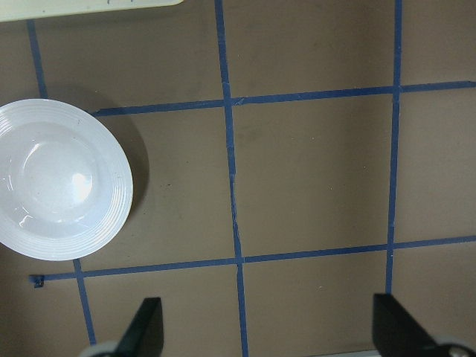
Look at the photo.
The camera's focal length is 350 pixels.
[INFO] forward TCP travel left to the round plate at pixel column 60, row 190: 33 centimetres
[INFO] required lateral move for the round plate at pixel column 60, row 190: left
